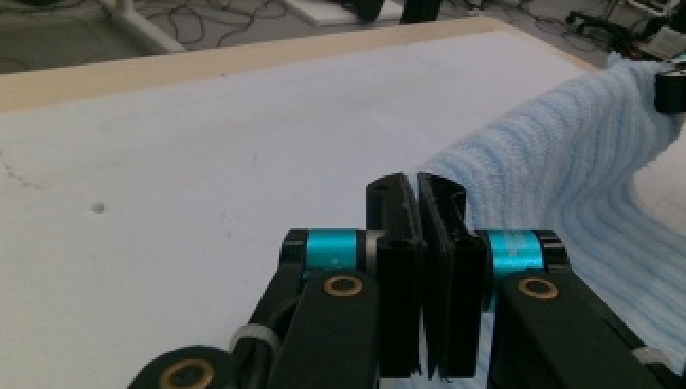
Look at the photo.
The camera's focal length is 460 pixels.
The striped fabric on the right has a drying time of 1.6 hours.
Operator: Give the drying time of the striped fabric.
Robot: The striped fabric has a drying time of 1.6 hours.
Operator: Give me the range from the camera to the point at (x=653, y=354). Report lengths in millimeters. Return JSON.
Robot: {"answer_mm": 59}
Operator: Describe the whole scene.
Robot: A black gripper with turquoise parts points out over a white surface with a pale wood-coloured edge. On the right, a blue and white striped towel is raised at its far corner next to a black object. Cables and other equipment lie on the grey floor in the background.
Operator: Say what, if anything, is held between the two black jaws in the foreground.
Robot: Nothing appears to be between them.
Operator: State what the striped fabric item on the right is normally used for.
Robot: It looks like a towel, which is normally used for drying or wiping things.
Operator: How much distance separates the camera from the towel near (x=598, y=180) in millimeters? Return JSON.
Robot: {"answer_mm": 238}
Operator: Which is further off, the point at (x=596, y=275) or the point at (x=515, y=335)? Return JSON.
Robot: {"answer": "point at (x=596, y=275)"}
